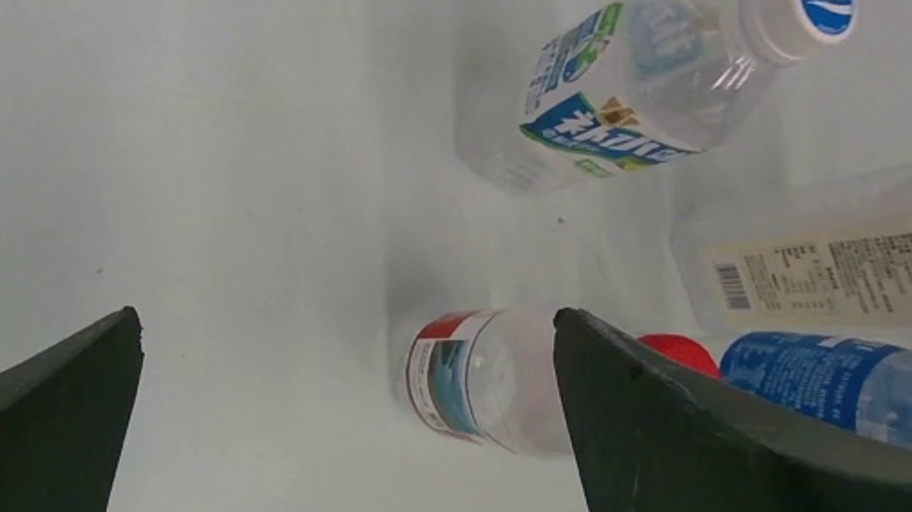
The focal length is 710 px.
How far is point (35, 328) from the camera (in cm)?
32.5
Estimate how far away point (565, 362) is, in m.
0.140
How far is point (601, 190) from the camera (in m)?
0.434
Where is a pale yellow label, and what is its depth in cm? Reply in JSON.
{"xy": [860, 275], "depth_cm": 33.8}
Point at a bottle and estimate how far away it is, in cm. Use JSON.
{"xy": [650, 84], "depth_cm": 26.8}
